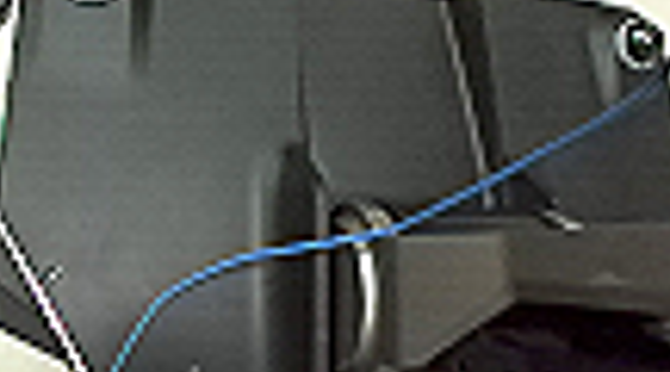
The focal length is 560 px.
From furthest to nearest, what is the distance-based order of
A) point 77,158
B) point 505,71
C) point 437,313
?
1. point 505,71
2. point 77,158
3. point 437,313

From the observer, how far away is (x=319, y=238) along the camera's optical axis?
0.372m

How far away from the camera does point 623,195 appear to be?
22.59 inches

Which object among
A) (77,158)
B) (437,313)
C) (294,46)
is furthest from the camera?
(294,46)

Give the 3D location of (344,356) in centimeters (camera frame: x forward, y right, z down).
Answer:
(36.1, 0.5, 10.6)

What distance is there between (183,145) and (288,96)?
93mm

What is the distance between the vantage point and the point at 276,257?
39.3 cm

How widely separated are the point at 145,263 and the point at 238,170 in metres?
0.093

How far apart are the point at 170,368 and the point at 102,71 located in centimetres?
21.4

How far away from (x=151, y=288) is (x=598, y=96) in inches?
18.63

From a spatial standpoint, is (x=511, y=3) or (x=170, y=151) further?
(x=511, y=3)

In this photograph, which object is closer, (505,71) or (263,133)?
(263,133)

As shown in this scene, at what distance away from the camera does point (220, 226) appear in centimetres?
39.5

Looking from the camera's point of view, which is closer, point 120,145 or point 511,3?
point 120,145

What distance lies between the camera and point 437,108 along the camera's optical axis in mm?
540

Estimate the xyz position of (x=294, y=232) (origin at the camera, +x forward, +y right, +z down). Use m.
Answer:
(0.406, -0.030, 0.033)

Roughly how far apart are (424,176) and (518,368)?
0.713 ft

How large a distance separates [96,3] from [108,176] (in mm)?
134

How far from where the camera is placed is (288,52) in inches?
17.69

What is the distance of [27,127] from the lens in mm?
369

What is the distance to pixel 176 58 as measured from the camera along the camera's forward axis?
41.4cm

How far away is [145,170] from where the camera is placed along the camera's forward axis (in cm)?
38.7

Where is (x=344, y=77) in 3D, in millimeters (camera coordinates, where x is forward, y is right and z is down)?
(507, 8, -98)
